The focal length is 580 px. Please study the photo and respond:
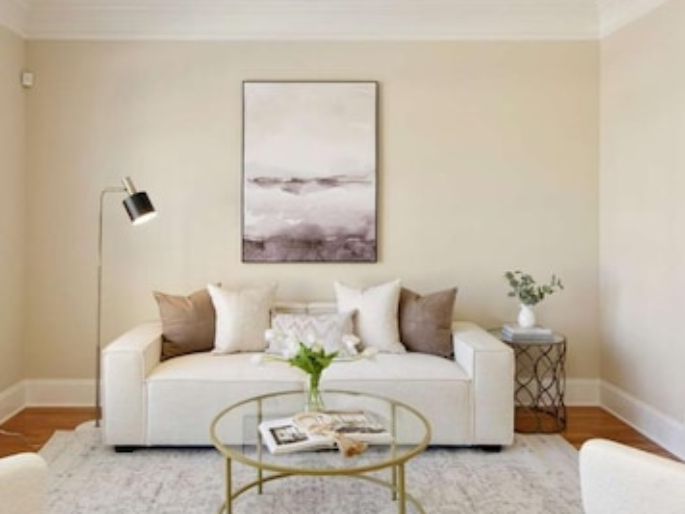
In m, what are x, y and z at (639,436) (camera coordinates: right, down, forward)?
(1.87, 1.14, 3.72)

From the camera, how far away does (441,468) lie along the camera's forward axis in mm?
3120

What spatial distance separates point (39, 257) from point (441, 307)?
286cm

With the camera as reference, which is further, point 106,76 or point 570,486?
point 106,76

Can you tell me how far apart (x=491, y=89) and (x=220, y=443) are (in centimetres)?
322

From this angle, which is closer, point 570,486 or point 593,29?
point 570,486

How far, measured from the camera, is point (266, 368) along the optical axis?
11.1 feet

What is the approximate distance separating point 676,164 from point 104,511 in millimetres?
3575

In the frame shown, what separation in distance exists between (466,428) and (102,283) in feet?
8.84

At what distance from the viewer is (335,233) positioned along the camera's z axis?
4207 mm

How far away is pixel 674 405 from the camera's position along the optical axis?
11.4ft

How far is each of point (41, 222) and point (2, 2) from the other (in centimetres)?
142

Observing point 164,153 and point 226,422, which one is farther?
point 164,153

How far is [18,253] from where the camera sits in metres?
4.02

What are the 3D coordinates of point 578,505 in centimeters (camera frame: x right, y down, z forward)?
(110, 117, 272)

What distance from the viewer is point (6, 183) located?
3858mm

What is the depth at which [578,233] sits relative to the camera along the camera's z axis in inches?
170

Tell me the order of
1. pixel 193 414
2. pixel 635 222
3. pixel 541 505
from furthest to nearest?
pixel 635 222 → pixel 193 414 → pixel 541 505

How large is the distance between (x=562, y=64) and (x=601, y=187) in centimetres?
92

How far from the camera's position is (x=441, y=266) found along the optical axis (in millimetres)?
4285

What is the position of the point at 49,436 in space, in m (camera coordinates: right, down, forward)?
(-1.84, 1.12, 3.52)

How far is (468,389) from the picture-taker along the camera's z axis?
11.0 feet

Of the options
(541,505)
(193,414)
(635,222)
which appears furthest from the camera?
(635,222)
